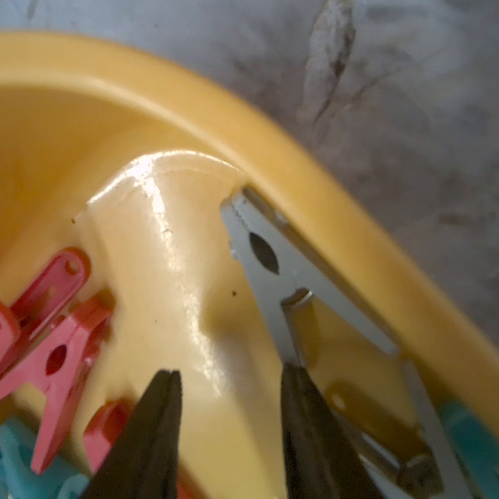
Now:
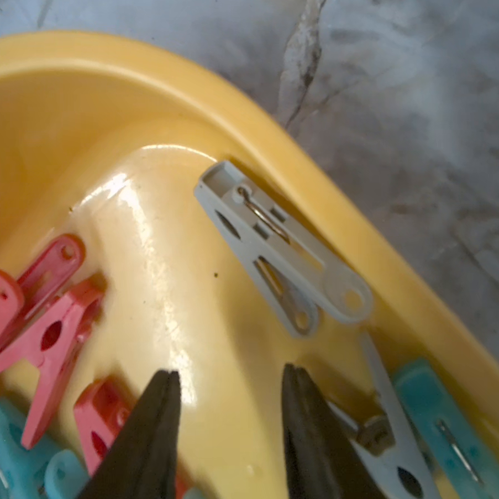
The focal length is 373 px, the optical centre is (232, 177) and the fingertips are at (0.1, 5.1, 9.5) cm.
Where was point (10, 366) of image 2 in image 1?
[16, 388]
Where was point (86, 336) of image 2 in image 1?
[94, 359]
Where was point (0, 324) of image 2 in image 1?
out of view
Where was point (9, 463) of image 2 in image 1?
[19, 489]
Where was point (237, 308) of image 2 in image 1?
[258, 330]
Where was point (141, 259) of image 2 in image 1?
[151, 275]
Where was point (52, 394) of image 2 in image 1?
[61, 420]
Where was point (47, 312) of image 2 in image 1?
[51, 334]
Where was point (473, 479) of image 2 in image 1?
out of view
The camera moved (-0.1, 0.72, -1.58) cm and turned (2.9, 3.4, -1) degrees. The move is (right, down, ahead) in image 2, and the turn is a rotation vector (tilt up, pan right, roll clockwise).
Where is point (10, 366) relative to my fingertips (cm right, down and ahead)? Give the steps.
In image 1: (16, 388)
Lens distortion: small
Without the rotation = (16, 388) rotated by (-2.9, -3.4, 1) degrees = (-26, 418)
Shift in y = 418 − 366 = 52 px
Pixels from centre = 418 − 177 = 241 px
Depth = (focal length × move down − pixels from centre × move ahead) / shift = (373 × 0.72 − 241 × (-1.58)) / 52 = (268.56 − (-380.78)) / 52 = 649.34 / 52 = 12.5 cm
Right of the camera ≈ -7.4 cm
Down from the camera ≈ 5.9 cm
Offset = (right, down, depth) − fingertips = (-7.4, 5.9, 12.5) − (0.1, 5.1, 9.5) = (-7.5, 0.8, 3.0) cm
Between the fingers? no
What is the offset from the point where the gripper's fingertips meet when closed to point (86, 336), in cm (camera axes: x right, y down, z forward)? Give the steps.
In image 1: (94, 359)
Lens distortion: small
Without the rotation = (94, 359) rotated by (-2.9, -3.4, 1) degrees = (61, 385)
Shift in y = 385 − 336 = 49 px
Pixels from centre = 385 − 177 = 208 px
Depth = (focal length × move down − pixels from centre × move ahead) / shift = (373 × 0.72 − 208 × (-1.58)) / 49 = (268.56 − (-328.64)) / 49 = 597.2 / 49 = 12.2 cm
Right of the camera ≈ -4.8 cm
Down from the camera ≈ 4.9 cm
Offset = (right, down, depth) − fingertips = (-4.8, 4.9, 12.2) − (0.1, 5.1, 9.5) = (-4.9, -0.2, 2.7) cm
Between the fingers? no
